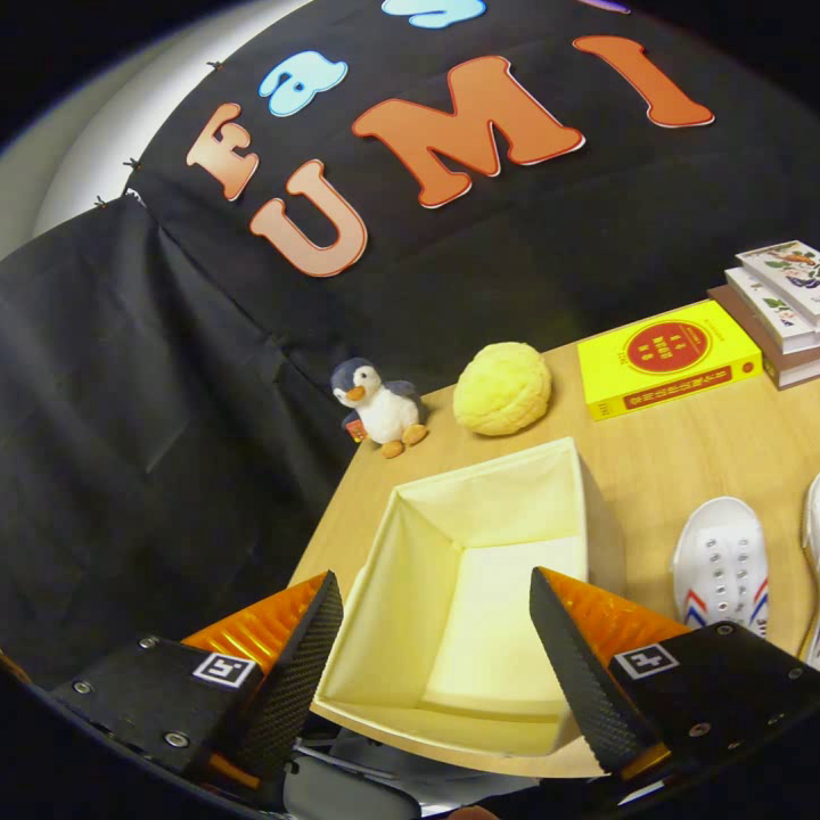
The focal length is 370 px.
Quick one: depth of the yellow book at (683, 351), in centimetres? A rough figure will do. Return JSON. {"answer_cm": 42}
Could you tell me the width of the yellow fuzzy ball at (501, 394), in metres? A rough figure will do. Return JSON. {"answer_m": 0.14}
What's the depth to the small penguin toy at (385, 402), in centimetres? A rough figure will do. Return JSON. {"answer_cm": 68}
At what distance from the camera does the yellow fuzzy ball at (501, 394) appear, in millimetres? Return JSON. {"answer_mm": 519}
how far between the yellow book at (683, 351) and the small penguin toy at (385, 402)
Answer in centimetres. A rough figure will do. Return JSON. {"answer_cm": 51}
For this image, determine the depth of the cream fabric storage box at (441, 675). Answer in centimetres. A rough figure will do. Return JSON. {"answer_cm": 29}
